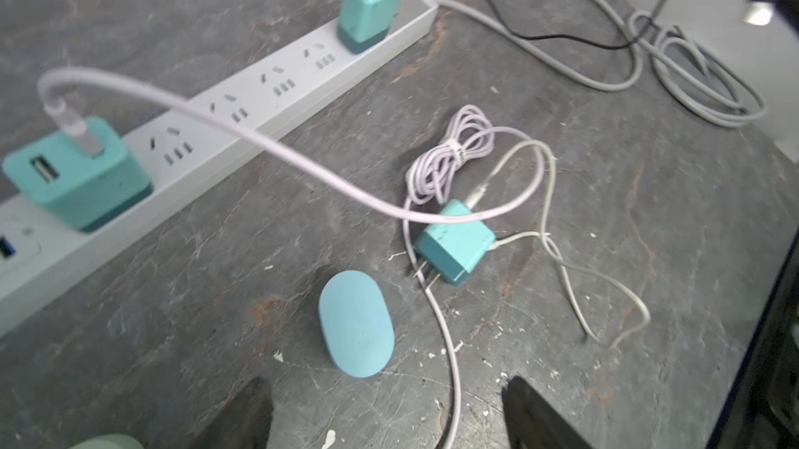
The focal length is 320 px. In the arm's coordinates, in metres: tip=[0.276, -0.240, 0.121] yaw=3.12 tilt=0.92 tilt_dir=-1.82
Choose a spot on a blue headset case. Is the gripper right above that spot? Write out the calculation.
Blue headset case: pixel (356, 322)
Spot straight below the gripper: (330, 372)
Gap right in the image ~ 0.010 m
Gap up in the image ~ 0.026 m
Image right, in the arm's axes = (cos(yaw), sin(yaw)) = (cos(3.12), sin(3.12)) = (-1.000, 0.022)
Image up, in the arm's axes = (-sin(yaw), cos(yaw)) = (-0.022, -1.000)
Move = gap right * image right + gap up * image up = 0.010 * (-1.000, 0.022) + 0.026 * (-0.022, -1.000) = (-0.011, -0.026) m
Target = tip + move = (0.276, -0.240) + (-0.011, -0.026) = (0.265, -0.266) m
Distance to move = sqrt((-0.011)**2 + (-0.026)**2) = 0.028 m
Lined up (within 0.02 m)? 0.028 >= 0.02, so no
